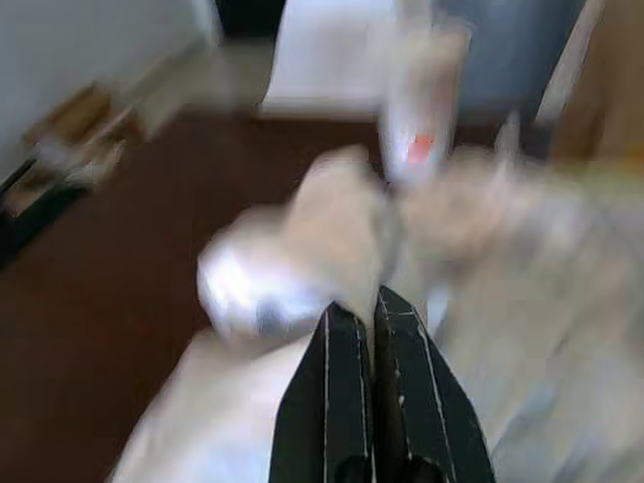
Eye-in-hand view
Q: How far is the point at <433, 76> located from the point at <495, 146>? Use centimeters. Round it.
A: Best guess: 11 cm.
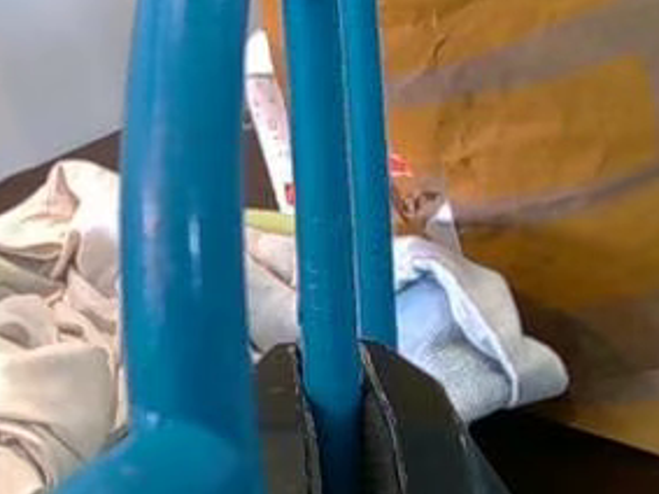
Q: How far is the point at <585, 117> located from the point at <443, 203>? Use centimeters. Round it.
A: Best guess: 5 cm.
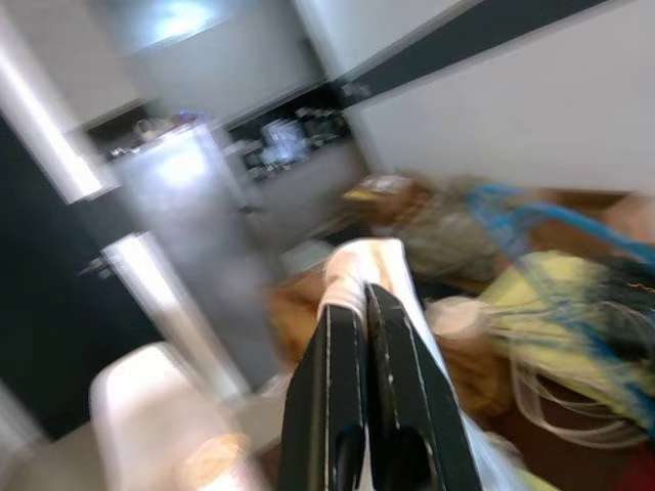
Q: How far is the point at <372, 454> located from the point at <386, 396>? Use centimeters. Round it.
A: Best guess: 1 cm.
